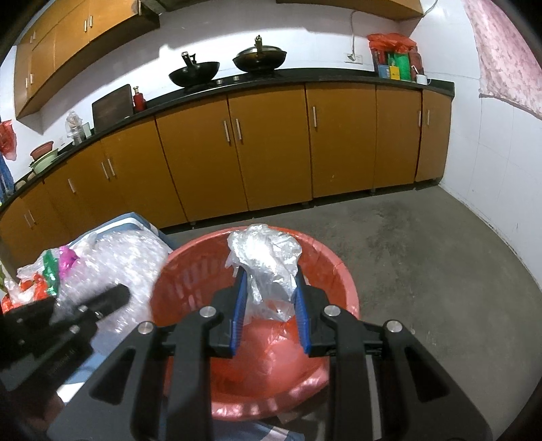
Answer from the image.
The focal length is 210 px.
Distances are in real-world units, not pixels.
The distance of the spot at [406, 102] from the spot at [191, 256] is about 1345 mm.
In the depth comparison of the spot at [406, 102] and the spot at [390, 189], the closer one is the spot at [406, 102].
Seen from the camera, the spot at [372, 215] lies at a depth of 1115 mm.
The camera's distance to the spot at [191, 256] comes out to 314 mm.
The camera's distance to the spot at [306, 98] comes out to 883 mm.
